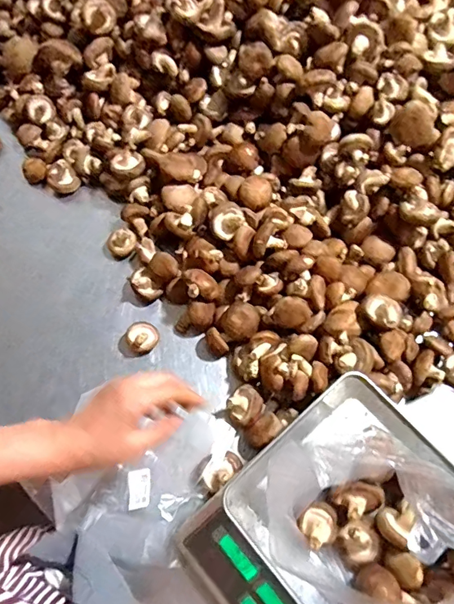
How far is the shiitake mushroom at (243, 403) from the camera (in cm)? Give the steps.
Edge pixels: (230, 421), (258, 392)
True span ≈ 5.7 cm
Apparent span = √((258 - 230)² + (421 - 392)²) = 40 px
Focal length ≈ 450 px
Depth = focal length × true span / apparent span = 450 × 5.7 / 40 = 64.1 cm
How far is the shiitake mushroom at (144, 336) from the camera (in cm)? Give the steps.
Edge pixels: (125, 338), (159, 338)
True span ≈ 5.2 cm
Apparent span = 159 - 125 = 34 px
Depth = focal length × true span / apparent span = 450 × 5.2 / 34 = 68.8 cm
